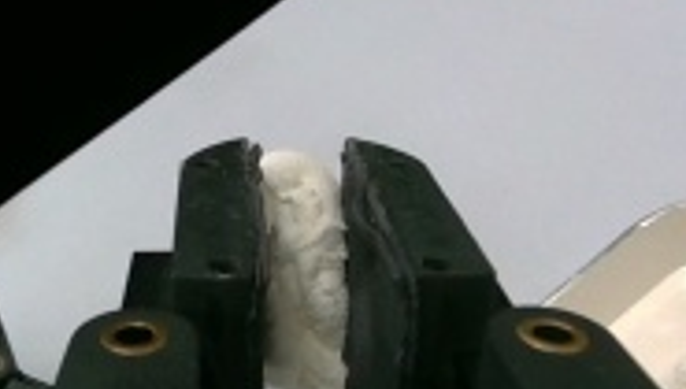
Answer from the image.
- depth reading for point column 387, row 24: 43.8 centimeters
- camera range to point column 546, row 257: 27.7 centimeters
- lens-to-point column 517, row 83 distance: 35.0 centimeters
- more distant of point column 16, row 213 / point column 454, row 142: point column 16, row 213
- distance camera to point column 450, row 79: 37.4 centimeters
- est. distance point column 454, row 142 to point column 387, row 24: 12.2 centimeters
